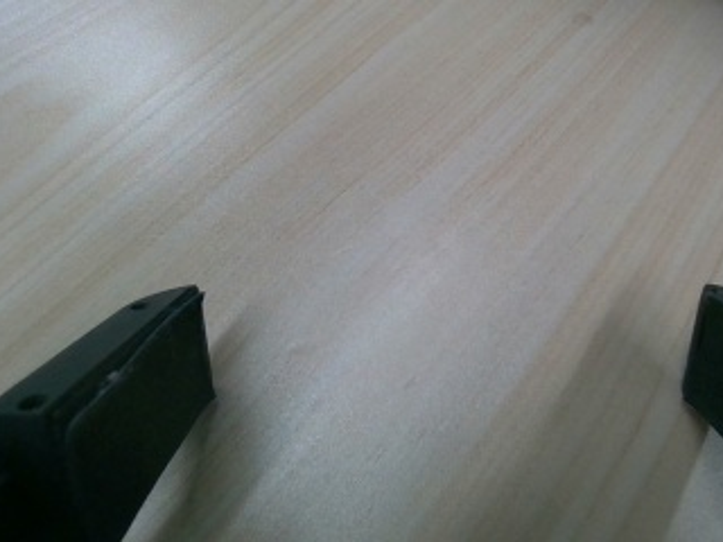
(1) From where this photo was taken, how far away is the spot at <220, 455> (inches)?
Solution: About 3.8 inches.
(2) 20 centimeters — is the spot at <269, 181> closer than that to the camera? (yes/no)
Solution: Yes.
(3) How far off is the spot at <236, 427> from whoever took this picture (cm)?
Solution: About 9.9 centimeters.
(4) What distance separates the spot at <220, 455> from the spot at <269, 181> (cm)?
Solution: About 6.3 centimeters.
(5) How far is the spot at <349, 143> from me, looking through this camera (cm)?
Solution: About 12.6 centimeters.
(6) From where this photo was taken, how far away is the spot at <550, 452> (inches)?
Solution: About 3.6 inches.
